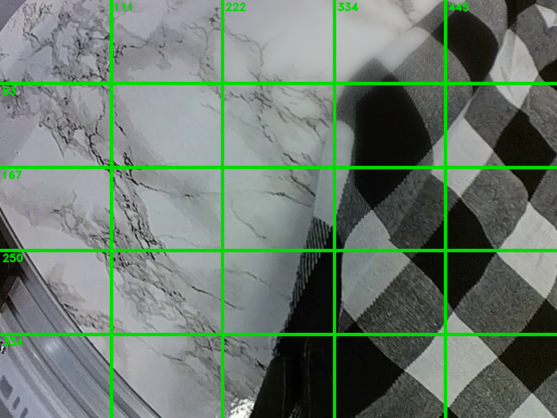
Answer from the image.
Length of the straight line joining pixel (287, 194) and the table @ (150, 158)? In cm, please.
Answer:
8.9 centimeters
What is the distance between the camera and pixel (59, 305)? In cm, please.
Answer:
Somewhere near 19.7 centimeters.
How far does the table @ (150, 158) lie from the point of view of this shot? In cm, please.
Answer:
That's 20.2 centimeters.
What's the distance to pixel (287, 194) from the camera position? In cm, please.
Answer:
18.5 centimeters from the camera.
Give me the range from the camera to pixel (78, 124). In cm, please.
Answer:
About 21.6 centimeters from the camera.
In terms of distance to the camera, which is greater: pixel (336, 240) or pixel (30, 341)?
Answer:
Pixel (30, 341) sits farther back.
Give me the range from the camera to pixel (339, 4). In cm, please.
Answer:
About 20.0 centimeters.
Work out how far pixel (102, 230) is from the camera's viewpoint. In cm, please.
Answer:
About 19.9 centimeters from the camera.
